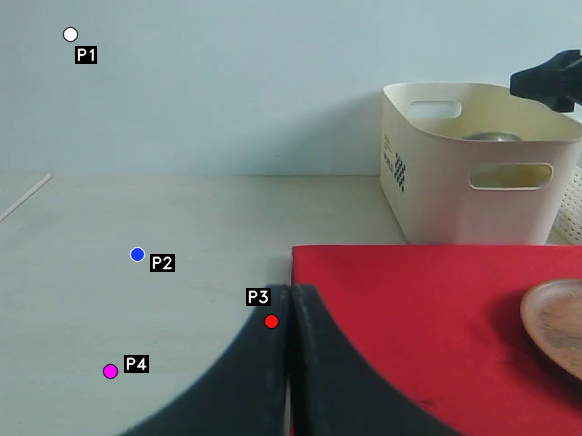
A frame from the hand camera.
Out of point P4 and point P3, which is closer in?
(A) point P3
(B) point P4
(A) point P3
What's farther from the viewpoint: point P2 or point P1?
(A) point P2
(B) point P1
(B) point P1
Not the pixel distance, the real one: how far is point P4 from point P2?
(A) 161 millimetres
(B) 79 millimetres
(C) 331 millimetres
(A) 161 millimetres
